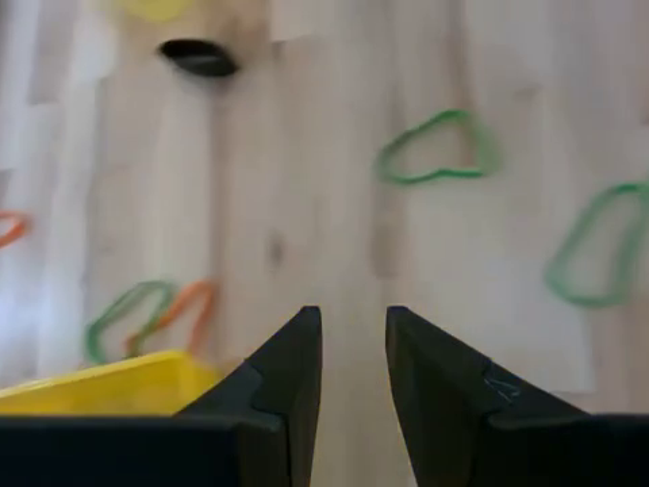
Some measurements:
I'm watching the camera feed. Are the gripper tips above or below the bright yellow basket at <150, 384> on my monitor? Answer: Above.
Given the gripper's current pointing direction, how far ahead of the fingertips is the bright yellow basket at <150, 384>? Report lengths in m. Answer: Around 0.110 m.
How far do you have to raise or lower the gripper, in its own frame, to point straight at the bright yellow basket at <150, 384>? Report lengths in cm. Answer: Down: 10.3 cm.
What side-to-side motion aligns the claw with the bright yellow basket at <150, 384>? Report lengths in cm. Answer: Left: 10.4 cm.
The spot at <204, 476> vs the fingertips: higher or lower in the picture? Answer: Lower.
